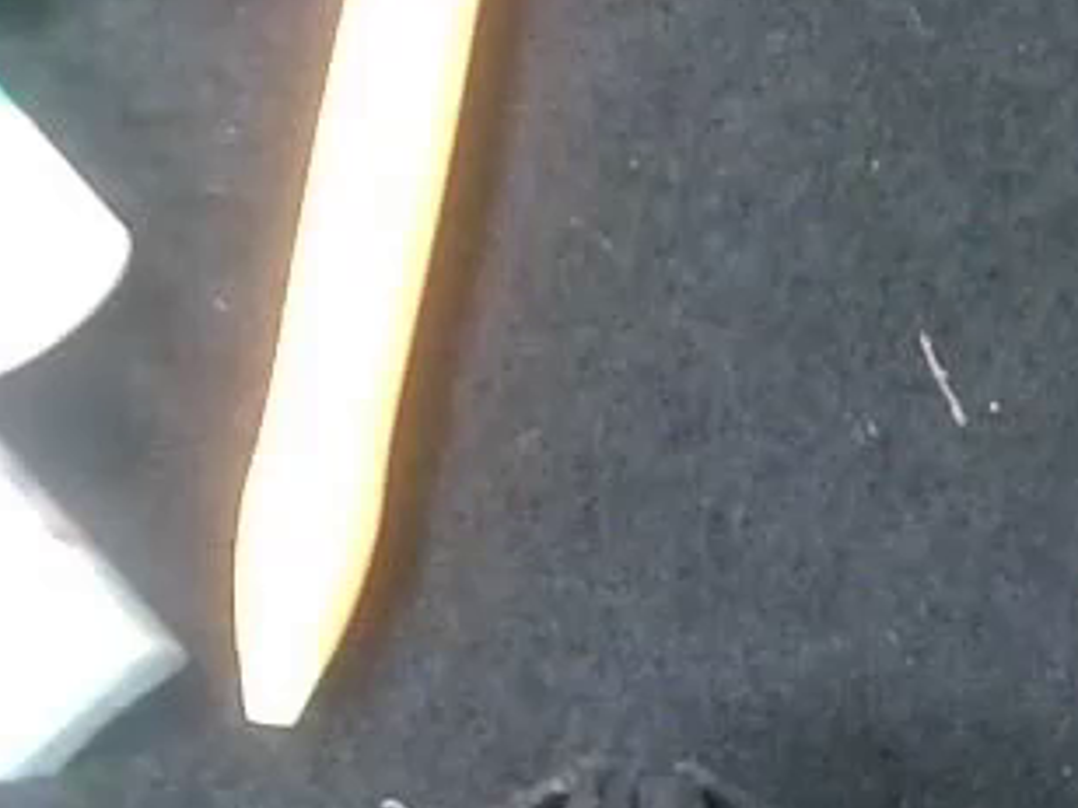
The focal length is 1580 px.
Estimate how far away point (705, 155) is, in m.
0.15
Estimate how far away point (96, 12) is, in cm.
14.4
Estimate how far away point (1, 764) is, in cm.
12.8
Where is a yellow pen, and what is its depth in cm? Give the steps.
Position in the image: (386, 204)
Opposite edges: (295, 234), (439, 263)
Apparent size = sqrt((439 - 295)^2 + (263 - 234)^2) = 147 px
Physical size: about 1.2 cm
Distance from the camera = focal length * physical size / apparent size = 1580 * 1.2 / 147 = 12.9 cm
